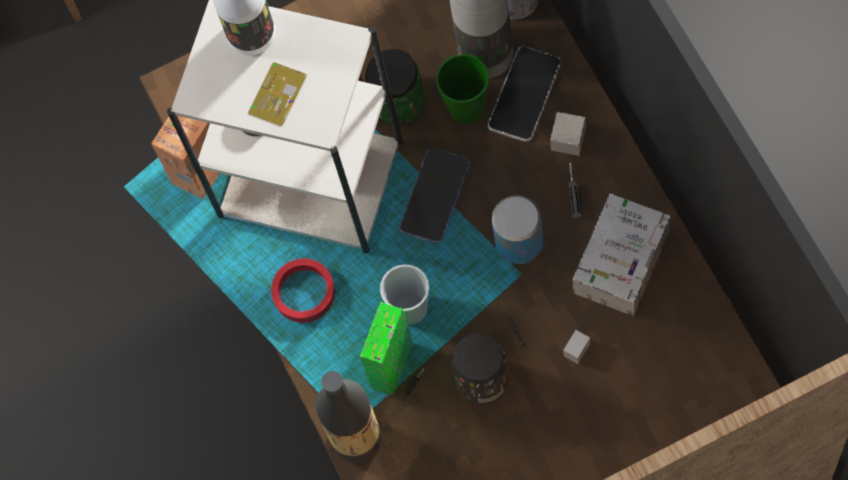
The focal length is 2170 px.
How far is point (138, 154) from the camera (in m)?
4.179
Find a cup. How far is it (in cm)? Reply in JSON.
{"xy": [463, 87], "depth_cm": 345.1}
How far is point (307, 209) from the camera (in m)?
3.405
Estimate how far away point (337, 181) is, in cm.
320.2
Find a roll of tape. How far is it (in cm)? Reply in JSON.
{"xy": [292, 269], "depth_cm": 336.8}
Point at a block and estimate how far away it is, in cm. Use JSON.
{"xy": [568, 133], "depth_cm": 338.2}
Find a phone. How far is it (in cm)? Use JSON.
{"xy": [524, 94], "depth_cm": 344.9}
